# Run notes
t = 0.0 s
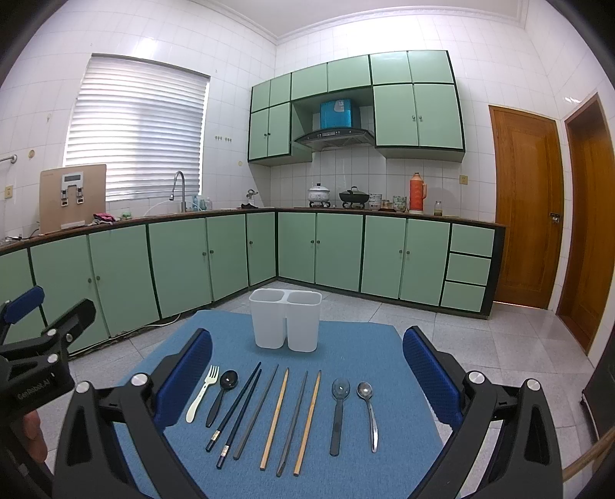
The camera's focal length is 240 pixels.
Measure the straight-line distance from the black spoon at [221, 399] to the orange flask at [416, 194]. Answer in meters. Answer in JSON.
{"estimate_m": 1.86}

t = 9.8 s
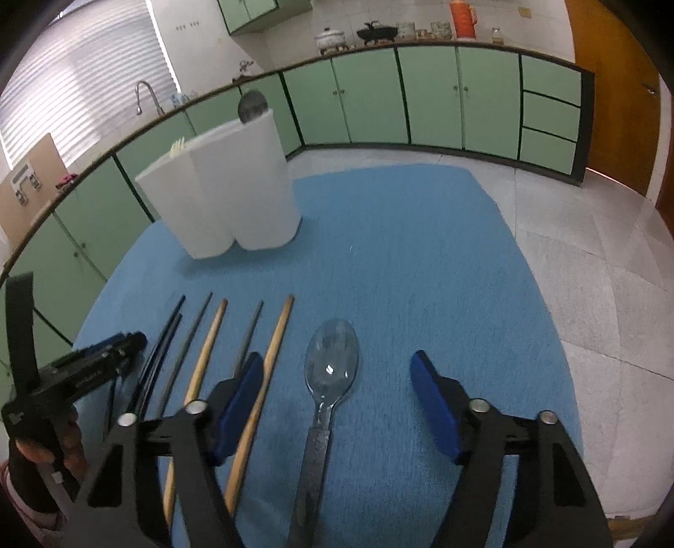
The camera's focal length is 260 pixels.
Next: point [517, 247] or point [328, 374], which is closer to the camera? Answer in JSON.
{"estimate": "point [328, 374]"}

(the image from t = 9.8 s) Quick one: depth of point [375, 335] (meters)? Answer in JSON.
{"estimate_m": 0.16}

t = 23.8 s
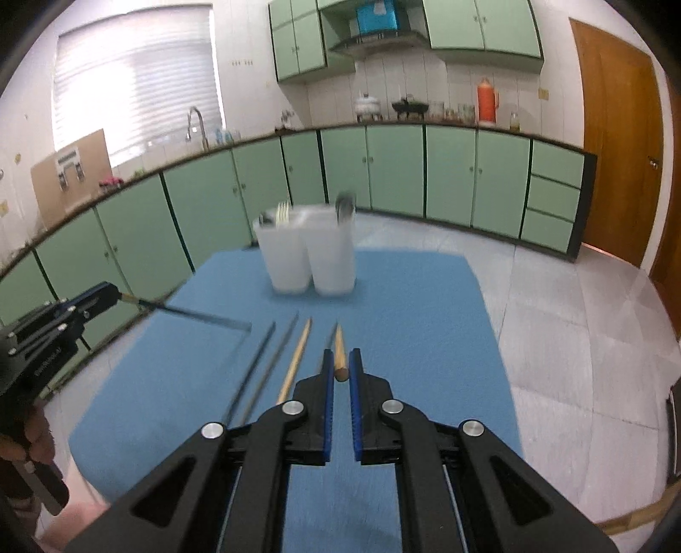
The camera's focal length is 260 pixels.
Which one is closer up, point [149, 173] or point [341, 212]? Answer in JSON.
{"estimate": "point [341, 212]"}

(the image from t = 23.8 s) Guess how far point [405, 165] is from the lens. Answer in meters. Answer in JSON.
{"estimate_m": 1.68}

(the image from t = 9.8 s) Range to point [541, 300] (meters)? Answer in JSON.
{"estimate_m": 0.14}

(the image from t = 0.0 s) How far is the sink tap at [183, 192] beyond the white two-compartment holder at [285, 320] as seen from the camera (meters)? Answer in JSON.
{"estimate_m": 1.33}

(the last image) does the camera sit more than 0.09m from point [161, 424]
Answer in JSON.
{"estimate": true}

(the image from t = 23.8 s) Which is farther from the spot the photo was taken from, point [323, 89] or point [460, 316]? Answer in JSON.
{"estimate": "point [323, 89]"}

